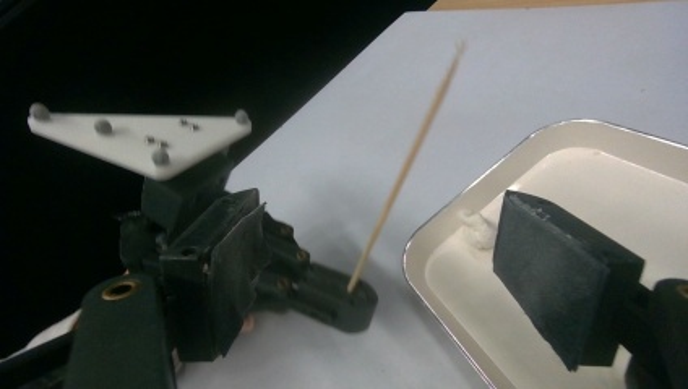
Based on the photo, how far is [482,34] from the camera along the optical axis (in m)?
0.368

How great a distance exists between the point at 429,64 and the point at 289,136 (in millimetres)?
191

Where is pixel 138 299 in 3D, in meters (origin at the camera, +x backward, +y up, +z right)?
(-0.060, -0.018, -0.035)

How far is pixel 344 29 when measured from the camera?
99.4cm

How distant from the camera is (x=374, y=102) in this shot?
0.397 m

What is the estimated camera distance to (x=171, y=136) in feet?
0.521

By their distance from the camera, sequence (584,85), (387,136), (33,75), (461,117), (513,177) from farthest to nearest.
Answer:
(33,75) → (387,136) → (461,117) → (584,85) → (513,177)

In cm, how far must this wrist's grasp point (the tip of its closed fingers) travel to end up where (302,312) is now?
9.0

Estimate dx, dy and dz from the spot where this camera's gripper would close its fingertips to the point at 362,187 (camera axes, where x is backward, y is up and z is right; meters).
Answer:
(-0.203, 0.016, 0.009)

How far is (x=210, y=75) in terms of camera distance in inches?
34.66

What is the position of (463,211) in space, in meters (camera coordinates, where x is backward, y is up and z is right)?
(-0.222, -0.010, 0.076)

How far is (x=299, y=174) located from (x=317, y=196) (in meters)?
0.055

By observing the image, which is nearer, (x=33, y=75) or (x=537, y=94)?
(x=537, y=94)

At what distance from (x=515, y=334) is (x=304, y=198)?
22.6 centimetres

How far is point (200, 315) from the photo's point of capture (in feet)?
0.224

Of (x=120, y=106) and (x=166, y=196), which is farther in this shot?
(x=120, y=106)

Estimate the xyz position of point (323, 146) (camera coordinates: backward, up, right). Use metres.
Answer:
(-0.396, 0.055, -0.021)

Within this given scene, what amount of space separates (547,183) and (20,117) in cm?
106.3

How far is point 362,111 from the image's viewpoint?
0.400 metres

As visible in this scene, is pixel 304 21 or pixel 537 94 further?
pixel 304 21

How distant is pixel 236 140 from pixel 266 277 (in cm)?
7.2

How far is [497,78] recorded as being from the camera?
1.024 feet

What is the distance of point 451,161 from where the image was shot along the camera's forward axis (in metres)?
0.278

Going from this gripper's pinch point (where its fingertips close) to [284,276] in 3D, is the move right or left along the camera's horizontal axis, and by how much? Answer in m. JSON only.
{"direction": "left", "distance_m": 0.039}

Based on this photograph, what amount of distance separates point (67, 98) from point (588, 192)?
1.026 m

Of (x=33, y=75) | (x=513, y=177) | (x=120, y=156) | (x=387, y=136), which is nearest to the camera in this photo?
(x=120, y=156)

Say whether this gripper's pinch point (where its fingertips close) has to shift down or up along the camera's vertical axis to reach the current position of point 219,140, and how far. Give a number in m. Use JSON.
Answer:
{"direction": "up", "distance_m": 0.034}
